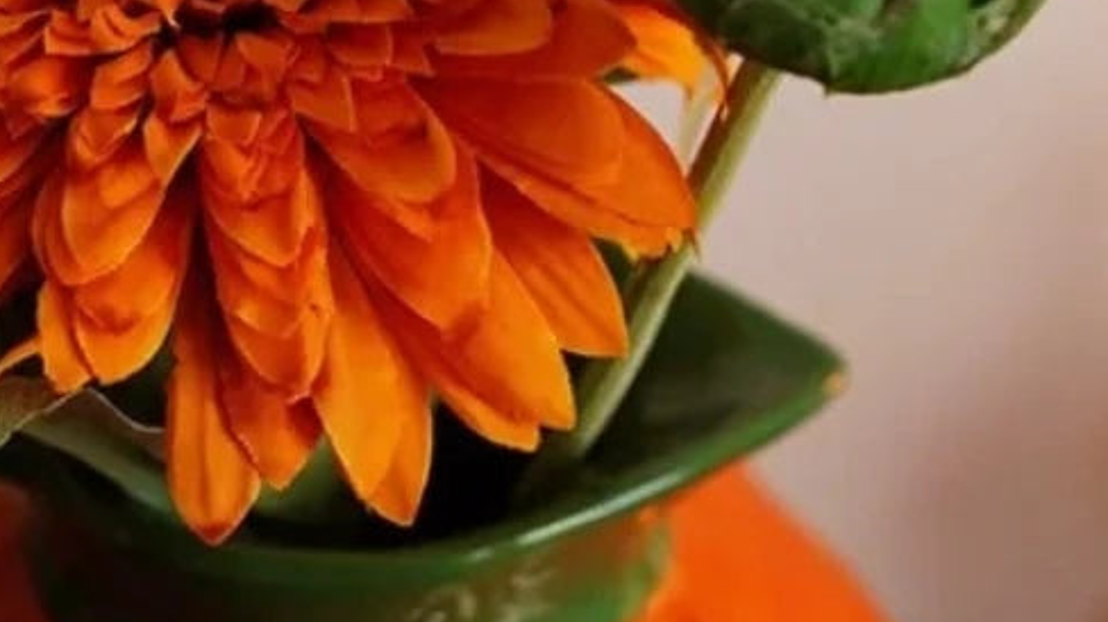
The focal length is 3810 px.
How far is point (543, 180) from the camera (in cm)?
40.2
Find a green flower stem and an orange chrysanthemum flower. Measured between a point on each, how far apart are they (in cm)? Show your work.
Green flower stem: pixel (659, 280), depth: about 43.0 cm
Orange chrysanthemum flower: pixel (198, 26), depth: about 40.6 cm
Difference in the image plane: about 5.7 cm
Depth difference = 43.0 - 40.6 = 2.4 cm
Straight-line distance = sqrt(difference in the image plane^2 + depth difference^2) = sqrt(5.7^2 + 2.4^2) = 6.2 cm
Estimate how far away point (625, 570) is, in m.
0.48
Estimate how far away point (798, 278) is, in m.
0.61
